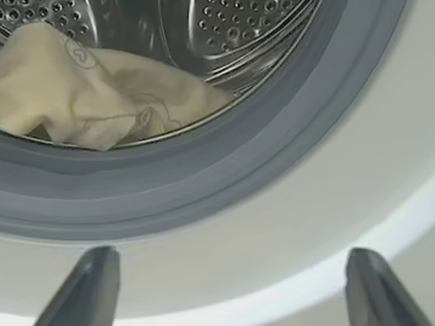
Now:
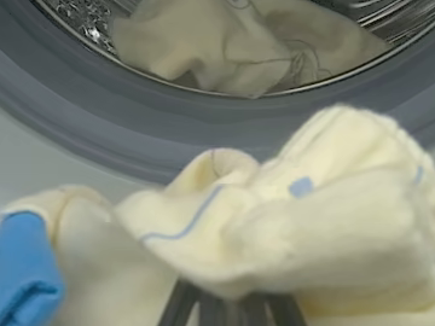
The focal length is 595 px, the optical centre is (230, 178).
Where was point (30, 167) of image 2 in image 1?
out of view
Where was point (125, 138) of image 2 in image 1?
out of view
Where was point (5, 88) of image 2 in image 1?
out of view
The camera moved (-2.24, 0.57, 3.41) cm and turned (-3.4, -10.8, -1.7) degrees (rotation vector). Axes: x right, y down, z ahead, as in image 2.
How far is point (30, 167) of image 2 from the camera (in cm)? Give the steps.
Match in image 1: out of view, so can't triangulate
Depth by eye ≈ 32.5 cm
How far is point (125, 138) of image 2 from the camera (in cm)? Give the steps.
Match in image 1: out of view, so can't triangulate
Depth by eye ≈ 30.7 cm
